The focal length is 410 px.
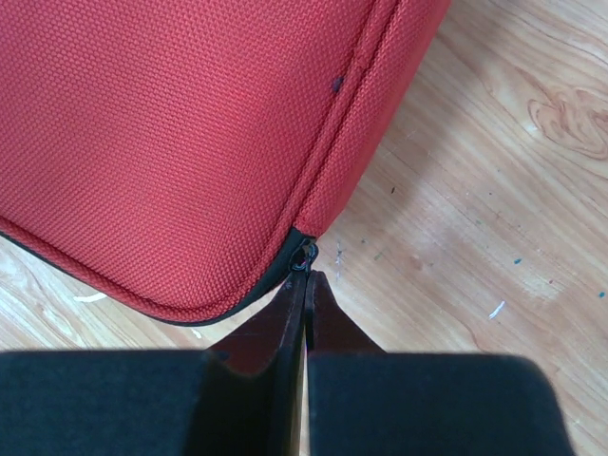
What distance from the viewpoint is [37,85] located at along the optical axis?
135mm

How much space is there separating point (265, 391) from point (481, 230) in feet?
0.620

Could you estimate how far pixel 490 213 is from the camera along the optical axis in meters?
0.206

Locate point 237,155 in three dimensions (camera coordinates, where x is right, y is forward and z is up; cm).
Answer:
(-2.0, 12.8, 2.3)

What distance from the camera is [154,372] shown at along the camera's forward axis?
0.033m

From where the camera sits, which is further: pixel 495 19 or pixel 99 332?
pixel 99 332

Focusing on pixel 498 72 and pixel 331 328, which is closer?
pixel 331 328

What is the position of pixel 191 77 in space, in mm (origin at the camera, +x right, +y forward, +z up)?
(-34, 126, 46)

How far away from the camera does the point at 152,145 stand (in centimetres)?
13.3

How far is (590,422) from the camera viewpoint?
21.7 centimetres

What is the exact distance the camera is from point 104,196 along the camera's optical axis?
140mm

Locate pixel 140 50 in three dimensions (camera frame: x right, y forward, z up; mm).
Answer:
(-50, 127, 54)

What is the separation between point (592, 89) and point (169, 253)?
7.93 inches

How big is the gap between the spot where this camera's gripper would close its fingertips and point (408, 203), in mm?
90

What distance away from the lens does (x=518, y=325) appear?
8.45 inches

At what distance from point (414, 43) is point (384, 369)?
115 millimetres

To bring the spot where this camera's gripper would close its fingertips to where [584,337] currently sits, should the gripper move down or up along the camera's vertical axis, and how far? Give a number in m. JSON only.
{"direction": "down", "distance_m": 0.040}

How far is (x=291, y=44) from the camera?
0.387 ft

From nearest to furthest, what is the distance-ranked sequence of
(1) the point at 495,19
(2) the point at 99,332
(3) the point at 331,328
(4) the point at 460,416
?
(4) the point at 460,416 → (3) the point at 331,328 → (1) the point at 495,19 → (2) the point at 99,332

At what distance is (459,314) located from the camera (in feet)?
0.724

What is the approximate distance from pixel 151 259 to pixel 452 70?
0.163 m

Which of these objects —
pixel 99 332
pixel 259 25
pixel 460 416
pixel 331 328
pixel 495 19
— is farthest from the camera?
pixel 99 332

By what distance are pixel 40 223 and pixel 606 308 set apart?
0.260 meters

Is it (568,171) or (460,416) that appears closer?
(460,416)

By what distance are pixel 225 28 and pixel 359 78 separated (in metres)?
0.042

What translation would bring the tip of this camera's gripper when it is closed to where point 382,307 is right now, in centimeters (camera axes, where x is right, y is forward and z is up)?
(4.3, 8.0, -2.6)

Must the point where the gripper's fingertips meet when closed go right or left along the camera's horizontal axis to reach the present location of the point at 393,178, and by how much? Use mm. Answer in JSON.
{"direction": "right", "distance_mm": 46}
